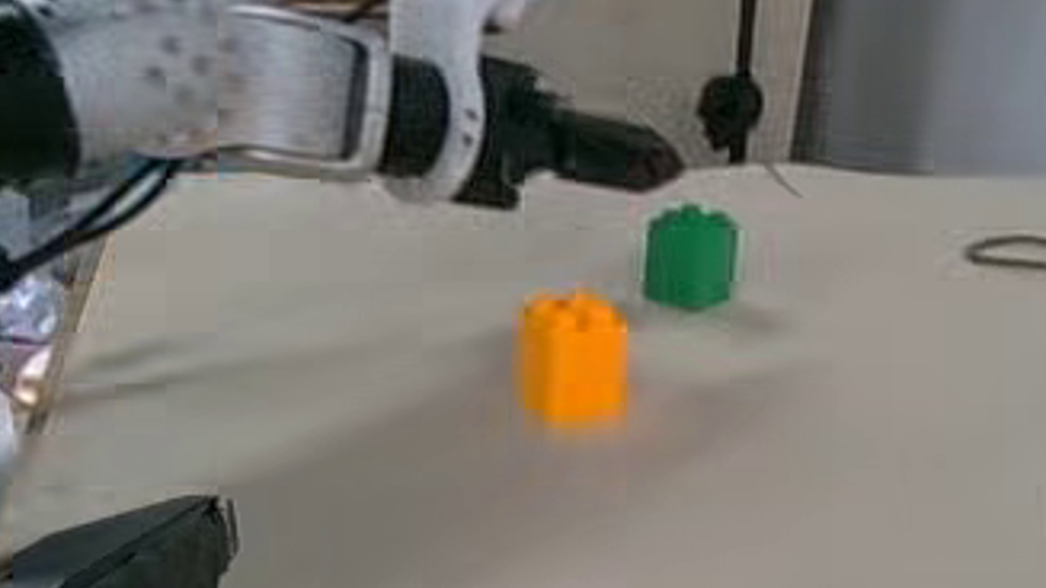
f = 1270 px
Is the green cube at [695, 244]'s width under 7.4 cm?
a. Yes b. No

a

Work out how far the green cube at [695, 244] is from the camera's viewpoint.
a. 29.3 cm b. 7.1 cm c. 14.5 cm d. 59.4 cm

d

